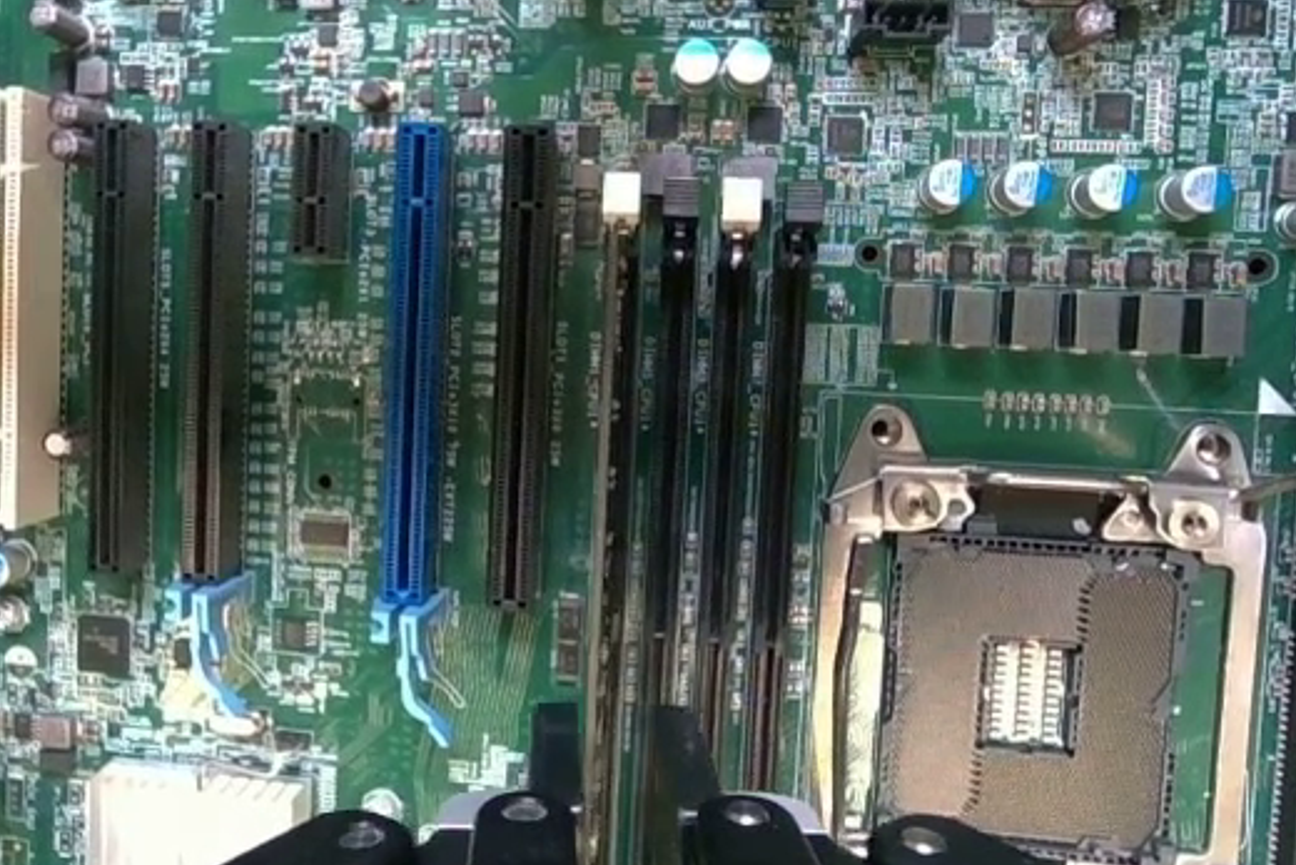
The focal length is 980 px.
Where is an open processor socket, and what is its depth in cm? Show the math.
Location: (1025, 654)
Endpoints: (817, 656), (1255, 682)
Span in pixels = √((1255 − 817)² + (682 − 656)²) = 439 px
Actual span ≈ 7.7 cm
Depth = focal length × actual span ÷ span in pixels = 980 × 7.7 ÷ 439 = 17.2 cm
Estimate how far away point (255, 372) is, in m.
0.20
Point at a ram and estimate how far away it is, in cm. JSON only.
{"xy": [616, 502], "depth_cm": 18.7}
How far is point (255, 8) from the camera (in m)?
0.20
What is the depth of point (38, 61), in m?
0.20
